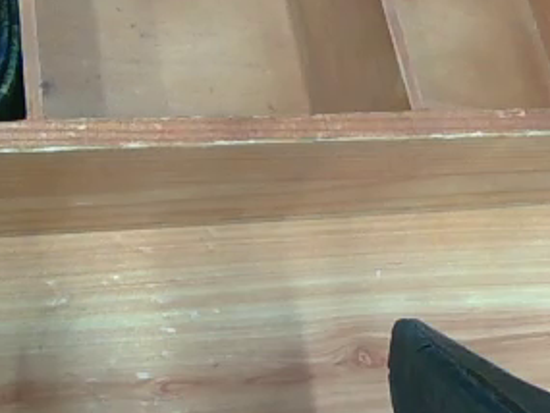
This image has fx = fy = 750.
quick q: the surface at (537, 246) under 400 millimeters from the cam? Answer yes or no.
yes

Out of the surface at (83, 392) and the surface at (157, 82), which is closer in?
the surface at (83, 392)

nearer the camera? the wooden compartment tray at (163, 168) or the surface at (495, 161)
the wooden compartment tray at (163, 168)

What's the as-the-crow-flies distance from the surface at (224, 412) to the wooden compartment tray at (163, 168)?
about 64 millimeters

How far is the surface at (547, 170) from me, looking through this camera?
about 209 millimeters

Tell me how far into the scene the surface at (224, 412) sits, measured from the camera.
about 183 millimeters

